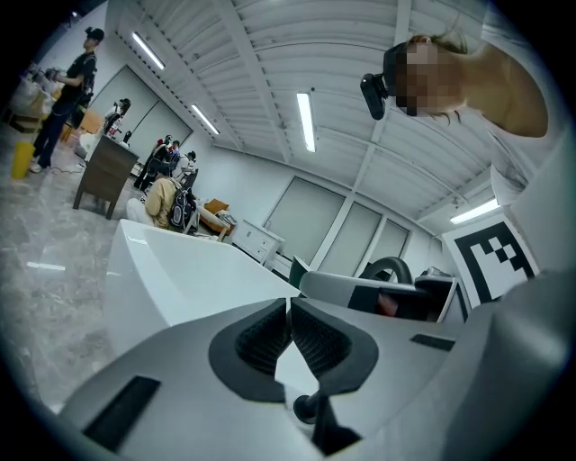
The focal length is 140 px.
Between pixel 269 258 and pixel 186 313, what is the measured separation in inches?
112.51

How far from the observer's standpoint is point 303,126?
6.309 feet

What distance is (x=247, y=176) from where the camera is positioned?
4049 mm

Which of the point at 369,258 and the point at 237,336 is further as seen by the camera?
the point at 369,258

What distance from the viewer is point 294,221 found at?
353.5 centimetres

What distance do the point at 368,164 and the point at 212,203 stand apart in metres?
4.287

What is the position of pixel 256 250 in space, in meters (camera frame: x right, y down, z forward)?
(-0.677, 0.415, 2.930)

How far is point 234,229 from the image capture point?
3.664 meters

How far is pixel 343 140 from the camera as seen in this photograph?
7.134ft

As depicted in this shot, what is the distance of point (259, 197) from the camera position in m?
3.819

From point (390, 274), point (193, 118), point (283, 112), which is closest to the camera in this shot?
point (283, 112)

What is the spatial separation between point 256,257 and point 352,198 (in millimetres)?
2736

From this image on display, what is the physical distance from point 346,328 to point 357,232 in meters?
3.480

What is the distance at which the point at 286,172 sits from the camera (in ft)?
12.476

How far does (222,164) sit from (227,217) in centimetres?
247.0

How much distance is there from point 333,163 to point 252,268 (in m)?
3.102

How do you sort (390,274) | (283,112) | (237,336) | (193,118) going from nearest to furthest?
1. (237,336)
2. (283,112)
3. (390,274)
4. (193,118)

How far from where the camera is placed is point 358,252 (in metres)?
3.019

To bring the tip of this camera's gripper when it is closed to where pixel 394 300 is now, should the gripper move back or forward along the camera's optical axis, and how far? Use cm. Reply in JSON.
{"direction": "back", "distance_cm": 3.6}

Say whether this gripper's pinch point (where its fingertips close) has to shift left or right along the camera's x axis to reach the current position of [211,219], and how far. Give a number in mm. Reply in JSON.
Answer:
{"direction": "left", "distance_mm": 557}

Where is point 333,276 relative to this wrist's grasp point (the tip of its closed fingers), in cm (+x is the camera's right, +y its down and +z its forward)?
(3.3, -1.4, 0.2)

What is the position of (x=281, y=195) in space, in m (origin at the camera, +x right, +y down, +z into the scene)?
(-0.155, -1.002, 3.691)

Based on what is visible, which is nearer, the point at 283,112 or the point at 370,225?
the point at 283,112

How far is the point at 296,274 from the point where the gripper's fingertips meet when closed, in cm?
180.8

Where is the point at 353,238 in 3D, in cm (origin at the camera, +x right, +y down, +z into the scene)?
(161.2, 15.2, 310.9)

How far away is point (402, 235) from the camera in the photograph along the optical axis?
2.832 m
